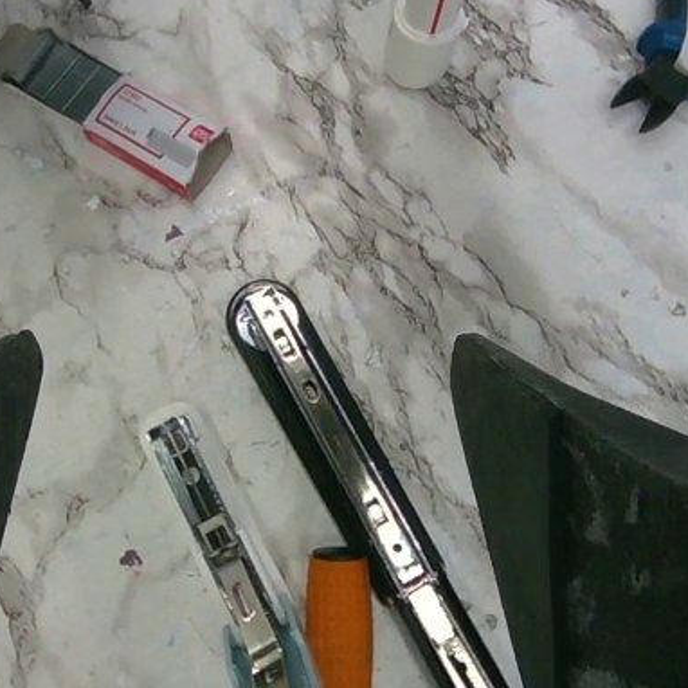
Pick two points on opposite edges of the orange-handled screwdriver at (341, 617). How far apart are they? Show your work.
Real span ≈ 2.5 cm
Edge pixels: (307, 617), (371, 617)
Span in pixels = 371 - 307 = 64 px
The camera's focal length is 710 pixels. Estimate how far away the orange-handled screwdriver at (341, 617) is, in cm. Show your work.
Distance = focal length · real span / span in pixels = 710 · 2.5 / 64 = 27.7 cm
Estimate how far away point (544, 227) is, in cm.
34.8
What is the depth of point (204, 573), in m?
0.305
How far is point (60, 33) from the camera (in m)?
0.398
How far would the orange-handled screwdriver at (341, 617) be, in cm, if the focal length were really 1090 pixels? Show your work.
Distance = focal length · real span / span in pixels = 1090 · 2.5 / 64 = 42.6 cm
